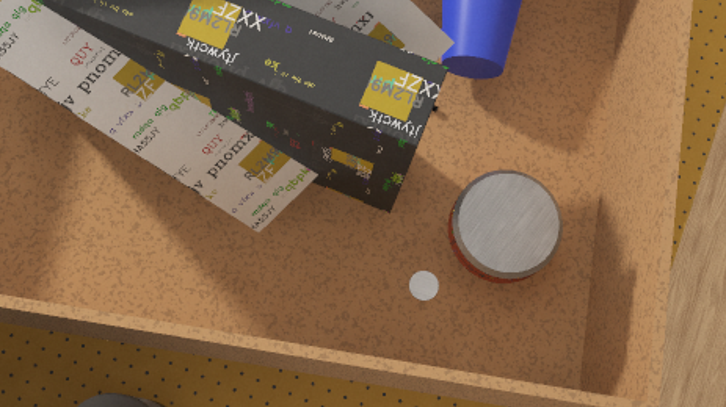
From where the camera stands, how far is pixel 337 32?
64.7cm

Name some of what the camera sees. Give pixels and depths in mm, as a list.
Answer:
- cup [480,8]: 805 mm
- coin [424,285]: 820 mm

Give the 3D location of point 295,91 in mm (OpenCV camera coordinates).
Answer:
(-41, -68, 638)

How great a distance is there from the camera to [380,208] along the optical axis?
32.64 inches

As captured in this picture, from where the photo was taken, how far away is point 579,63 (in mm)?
868

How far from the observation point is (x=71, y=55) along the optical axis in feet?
2.229

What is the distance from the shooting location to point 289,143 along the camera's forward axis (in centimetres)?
74.4

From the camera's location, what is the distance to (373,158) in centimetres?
69.8

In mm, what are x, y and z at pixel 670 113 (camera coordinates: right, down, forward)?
(202, -59, 690)

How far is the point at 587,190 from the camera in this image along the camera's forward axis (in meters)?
0.846

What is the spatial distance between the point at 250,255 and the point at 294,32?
23.1 centimetres

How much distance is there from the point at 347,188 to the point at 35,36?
261 mm

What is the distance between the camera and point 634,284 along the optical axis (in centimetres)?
71.1
